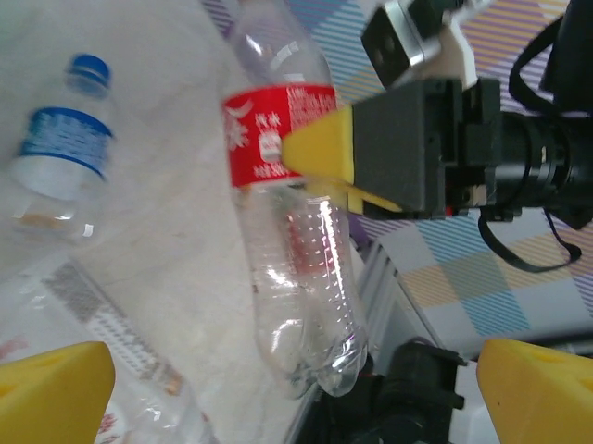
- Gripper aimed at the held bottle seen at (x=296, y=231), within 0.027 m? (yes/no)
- yes
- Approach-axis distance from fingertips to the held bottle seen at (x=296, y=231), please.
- 0.098 m
